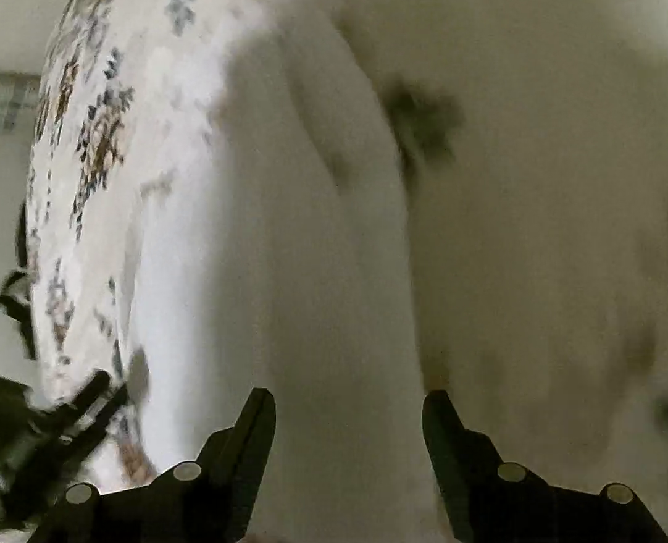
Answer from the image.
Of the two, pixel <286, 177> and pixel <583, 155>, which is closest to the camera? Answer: Pixel <583, 155>.
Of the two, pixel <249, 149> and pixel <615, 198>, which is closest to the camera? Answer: Pixel <615, 198>.
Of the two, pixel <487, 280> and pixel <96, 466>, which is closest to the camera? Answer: Pixel <487, 280>.
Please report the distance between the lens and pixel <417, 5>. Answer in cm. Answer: 13.7 centimeters.
